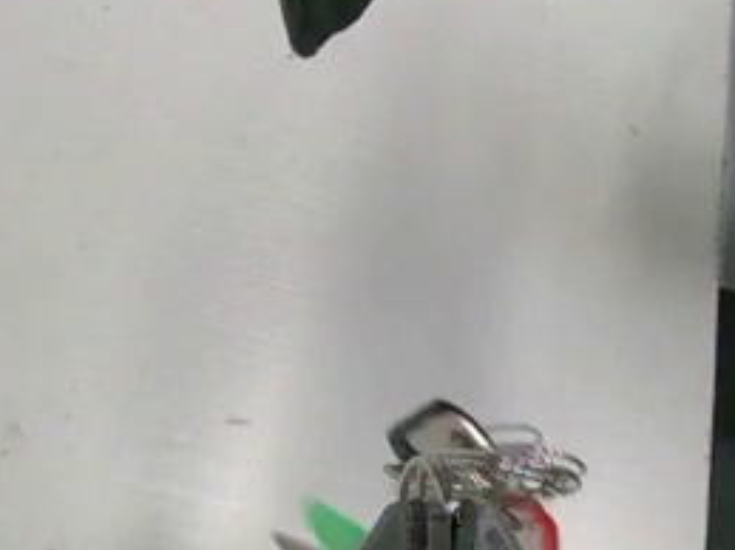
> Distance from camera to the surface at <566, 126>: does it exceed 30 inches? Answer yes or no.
no
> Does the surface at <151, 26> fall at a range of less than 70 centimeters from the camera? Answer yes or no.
yes
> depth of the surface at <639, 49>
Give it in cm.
Roughly 52.7 centimeters from the viewpoint.
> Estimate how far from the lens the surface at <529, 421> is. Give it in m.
About 0.434 meters.
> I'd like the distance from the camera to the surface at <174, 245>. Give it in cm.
Depth: 44.1 centimeters.
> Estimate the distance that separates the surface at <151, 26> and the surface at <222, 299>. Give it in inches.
4.6 inches
